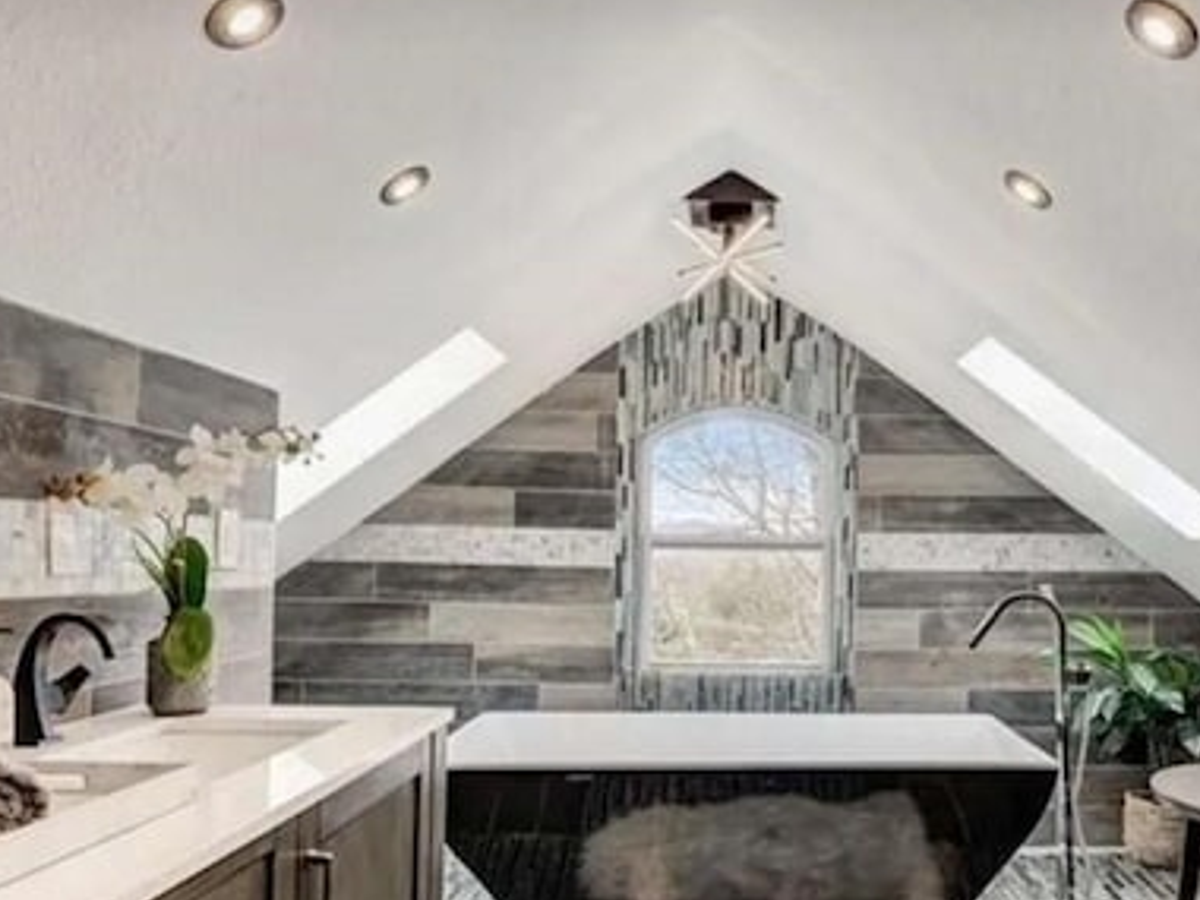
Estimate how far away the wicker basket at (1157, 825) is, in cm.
516.4
